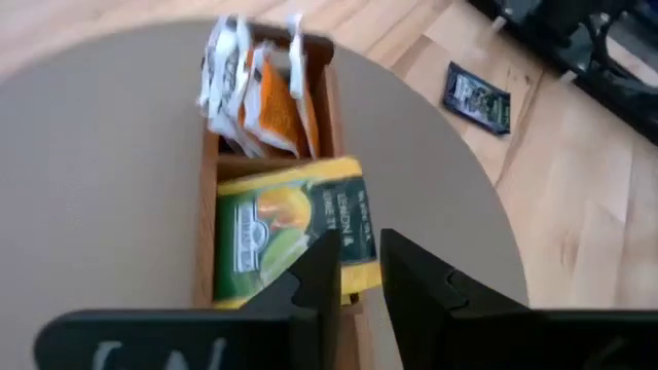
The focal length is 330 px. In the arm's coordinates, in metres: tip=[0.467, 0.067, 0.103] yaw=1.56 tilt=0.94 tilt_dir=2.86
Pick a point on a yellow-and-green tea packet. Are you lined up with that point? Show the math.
Yellow-and-green tea packet: pixel (289, 231)
Where the gripper would land if it went straight down: (291, 307)
Gap right in the image ≈ -0.015 m
Gap up in the image ≈ 0.022 m
Image right, in the arm's axes = (cos(yaw), sin(yaw)) = (cos(1.56), sin(1.56)) = (0.011, 1.000)
Image up, in the arm's axes = (-sin(yaw), cos(yaw)) = (-1.000, 0.011)
Move = gap right × image right + gap up × image up = -0.015 × (0.011, 1.000) + 0.022 × (-1.000, 0.011) = (-0.022, -0.015) m
Target = tip + move = (0.467, 0.067) + (-0.022, -0.015) = (0.445, 0.052) m
Distance to move = √((-0.022)² + (-0.015)²) = 0.027 m
Lined up (within 0.02 m)? 0.027 ≥ 0.02, so no
